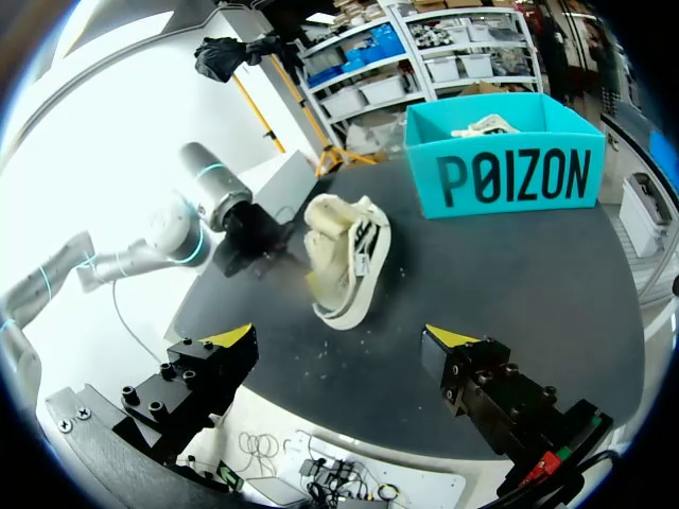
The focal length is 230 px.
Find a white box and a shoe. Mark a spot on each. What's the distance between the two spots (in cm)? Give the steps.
White box: at (444, 74), depth ≈ 138.0 cm
Shoe: at (357, 230), depth ≈ 35.8 cm
Gap across the image ≈ 179.2 cm
Depth gap = 138.0 − 35.8 = 102.2 cm
Total distance = √(gap across the image² + depth gap²) = √(179.2² + 102.2²) = 206.3 cm
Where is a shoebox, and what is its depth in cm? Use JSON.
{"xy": [489, 177], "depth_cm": 29.5}
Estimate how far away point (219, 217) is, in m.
0.32
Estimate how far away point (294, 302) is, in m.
0.43
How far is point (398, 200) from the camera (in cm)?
49.4
